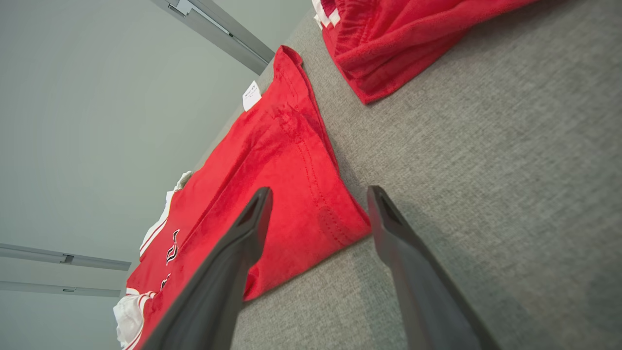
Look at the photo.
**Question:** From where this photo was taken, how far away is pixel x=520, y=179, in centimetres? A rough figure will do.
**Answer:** From the viewpoint of this photo, pixel x=520, y=179 is 9 centimetres away.

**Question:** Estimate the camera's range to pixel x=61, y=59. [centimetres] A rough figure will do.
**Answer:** The distance between the camera and pixel x=61, y=59 comes out to 45 centimetres.

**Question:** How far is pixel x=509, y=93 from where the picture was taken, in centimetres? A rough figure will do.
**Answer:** The scene depth at pixel x=509, y=93 is 10 centimetres.

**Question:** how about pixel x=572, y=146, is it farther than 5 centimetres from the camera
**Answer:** yes

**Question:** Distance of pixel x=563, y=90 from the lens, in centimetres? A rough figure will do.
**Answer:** Pixel x=563, y=90 lies at roughly 8 centimetres from the camera.

